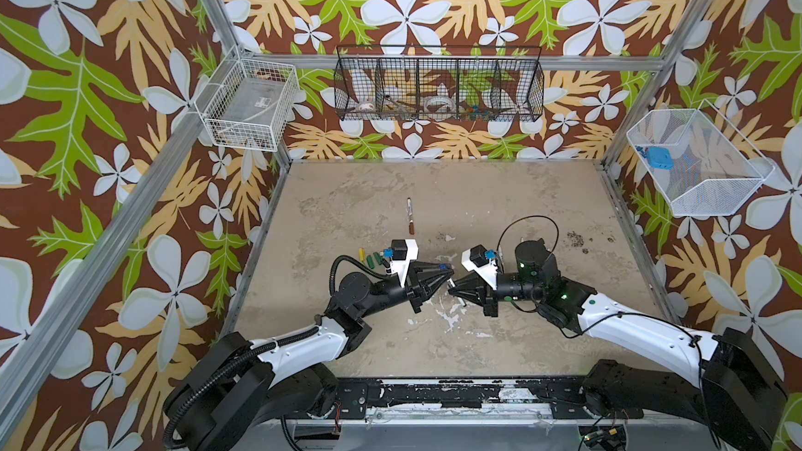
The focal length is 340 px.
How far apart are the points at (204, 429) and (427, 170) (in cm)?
92.1
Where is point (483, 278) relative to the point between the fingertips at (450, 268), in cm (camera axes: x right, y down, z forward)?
6.0, 0.9, -4.7
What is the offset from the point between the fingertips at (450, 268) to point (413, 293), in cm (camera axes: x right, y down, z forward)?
-7.4, 3.3, -6.4
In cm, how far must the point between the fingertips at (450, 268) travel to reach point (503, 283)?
10.9
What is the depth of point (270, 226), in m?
1.07
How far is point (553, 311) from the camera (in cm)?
60.0
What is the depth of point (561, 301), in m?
0.60
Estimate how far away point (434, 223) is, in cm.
105.6
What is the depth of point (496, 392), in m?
0.77
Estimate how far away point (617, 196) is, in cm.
118.4
